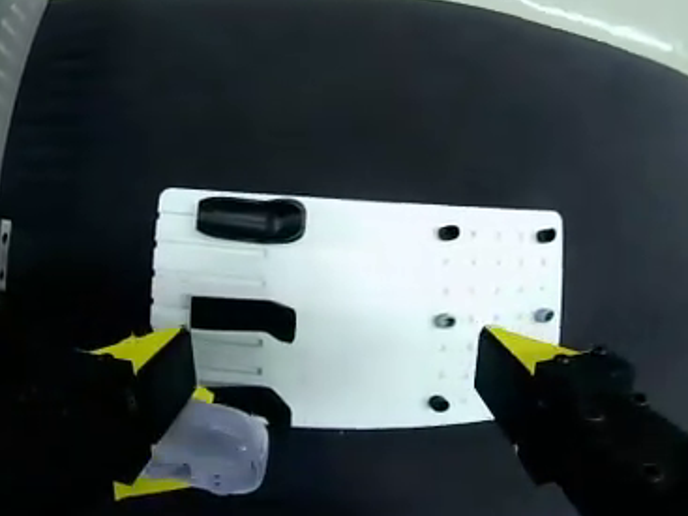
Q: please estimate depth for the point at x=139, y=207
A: 25.2cm
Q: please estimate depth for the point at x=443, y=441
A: 26.4cm
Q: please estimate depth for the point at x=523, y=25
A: 28.5cm
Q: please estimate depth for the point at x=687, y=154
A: 29.7cm
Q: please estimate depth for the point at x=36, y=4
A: 23.0cm
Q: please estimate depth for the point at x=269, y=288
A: 25.4cm
